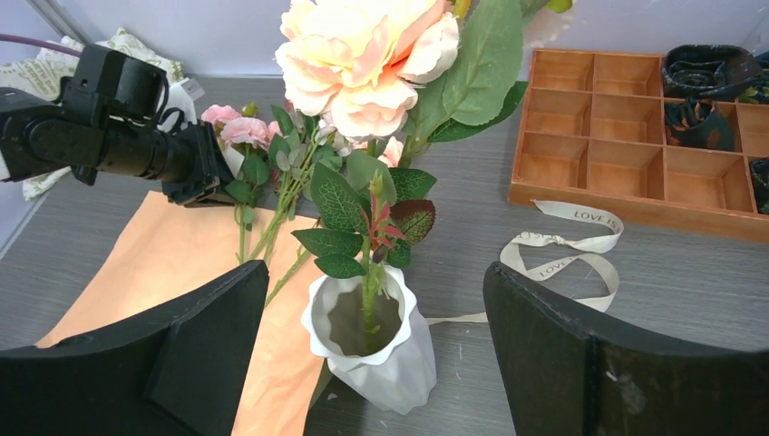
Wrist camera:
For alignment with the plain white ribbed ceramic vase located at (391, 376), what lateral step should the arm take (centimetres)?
right: 1.0 cm
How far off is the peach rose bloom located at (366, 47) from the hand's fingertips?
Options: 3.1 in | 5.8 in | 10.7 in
3.1 in
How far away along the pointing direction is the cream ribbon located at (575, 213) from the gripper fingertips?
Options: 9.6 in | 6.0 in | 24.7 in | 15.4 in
9.6 in
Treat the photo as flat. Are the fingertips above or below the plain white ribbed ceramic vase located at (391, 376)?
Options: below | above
above
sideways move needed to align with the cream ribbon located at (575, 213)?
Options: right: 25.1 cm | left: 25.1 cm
right: 25.1 cm
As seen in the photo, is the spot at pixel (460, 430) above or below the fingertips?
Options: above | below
below
